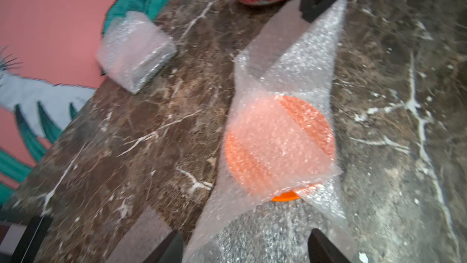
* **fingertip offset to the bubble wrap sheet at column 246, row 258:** Right 0.002 metres, down 0.133 metres, forward 0.069 metres
